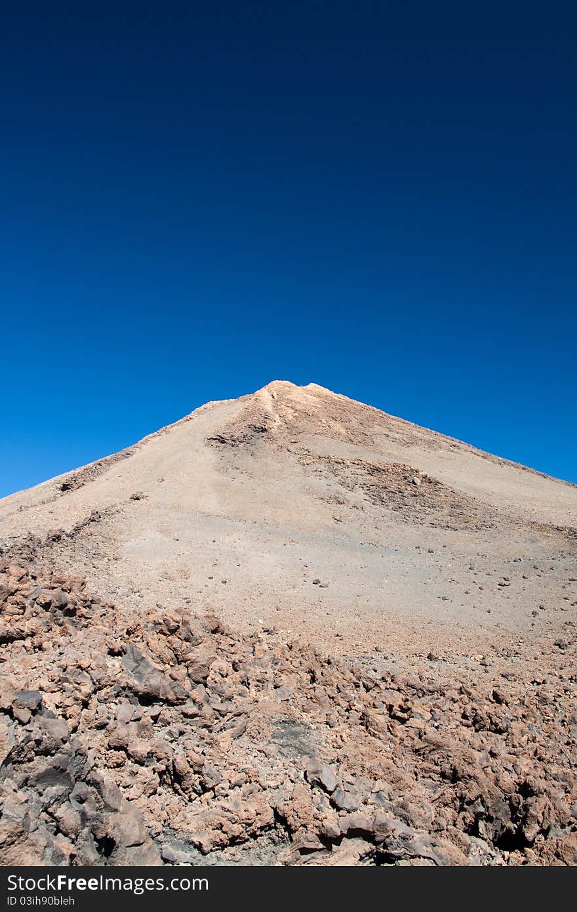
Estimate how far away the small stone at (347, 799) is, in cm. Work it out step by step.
Opposite edges: (330, 795), (359, 807)
Actual span ~ 32.8 cm
Apparent span = sqrt((359 - 330)**2 + (807 - 795)**2) = 31 px
Focal length ~ 500 px
Depth = focal length * actual span / apparent span = 500 * 32.8 / 31 = 529.0 cm
